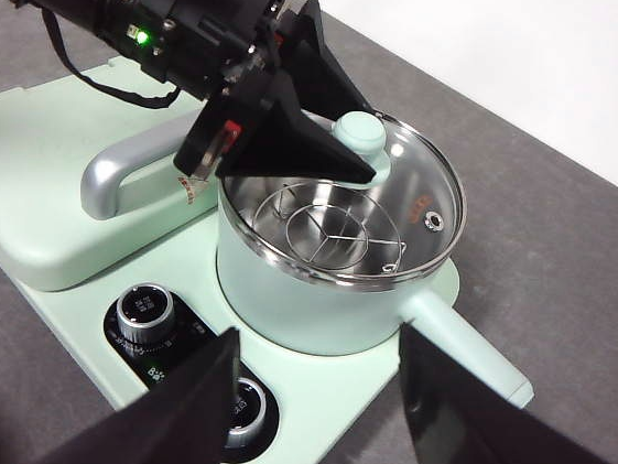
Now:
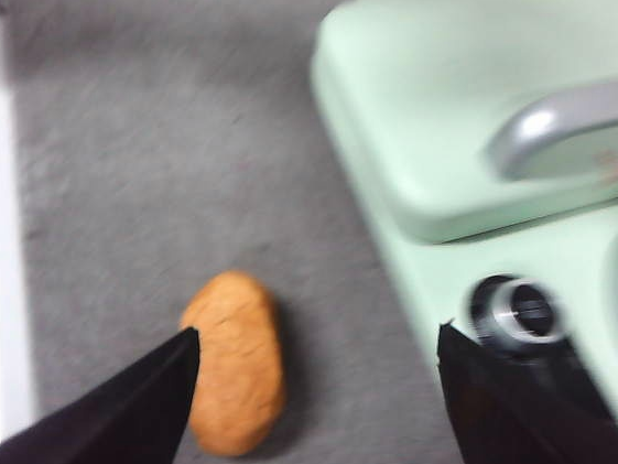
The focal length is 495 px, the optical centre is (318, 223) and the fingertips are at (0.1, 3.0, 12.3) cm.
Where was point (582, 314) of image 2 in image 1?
[199, 295]
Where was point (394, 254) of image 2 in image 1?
[37, 309]
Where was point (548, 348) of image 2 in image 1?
[170, 326]
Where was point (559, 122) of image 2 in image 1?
[118, 163]
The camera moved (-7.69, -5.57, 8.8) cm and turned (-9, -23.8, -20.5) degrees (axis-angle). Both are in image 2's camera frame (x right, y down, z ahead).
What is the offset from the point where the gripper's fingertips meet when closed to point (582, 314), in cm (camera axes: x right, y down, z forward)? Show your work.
In image 1: (199, 295)
Lens distortion: small
With the camera's turn undone = (199, 295) rotated by (9, 23.8, 20.5) degrees = (400, 208)
Disparity in x = 400 − 582 = -182 px
Pixels from centre = 400 − 318 = 82 px
Depth = (focal length × move right − pixels from centre × move ahead) ÷ disparity = (495 × (-7.69) − 82 × 8.8) ÷ (-182) = (-3806.55 − 721.6) ÷ (-182) = -4528.15 ÷ (-182) = 24.9 cm
Right of the camera = (x − centre x) × depth ÷ focal length = (582 − 318) × 24.9 ÷ 495 = 13.3 cm
Down from the camera = (y − centre y) × depth ÷ focal length = (314 − 223) × 24.9 ÷ 495 = 4.6 cm
Offset = (right, down, depth) − fingertips = (13.3, 4.6, 24.9) − (0.1, 3.0, 12.3) = (13.2, 1.6, 12.6) cm
Is that point where the fingertips would close? no
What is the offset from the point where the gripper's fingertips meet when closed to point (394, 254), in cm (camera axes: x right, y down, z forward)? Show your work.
In image 1: (37, 309)
Lens distortion: small
With the camera's turn undone = (37, 309) rotated by (9, 23.8, 20.5) degrees = (267, 169)
Disparity in x = 267 − 394 = -127 px
Pixels from centre = 267 − 318 = -51 px
Depth = (focal length × move right − pixels from centre × move ahead) ÷ disparity = (495 × (-7.69) − (-51) × 8.8) ÷ (-127) = (-3806.55 − (-448.8)) ÷ (-127) = -3357.75 ÷ (-127) = 26.4 cm
Right of the camera = (x − centre x) × depth ÷ focal length = (394 − 318) × 26.4 ÷ 495 = 4.1 cm
Down from the camera = (y − centre y) × depth ÷ focal length = (254 − 223) × 26.4 ÷ 495 = 1.7 cm
Offset = (right, down, depth) − fingertips = (4.1, 1.7, 26.4) − (0.1, 3.0, 12.3) = (4.0, -1.3, 14.1) cm
Is that point where the fingertips would close? no
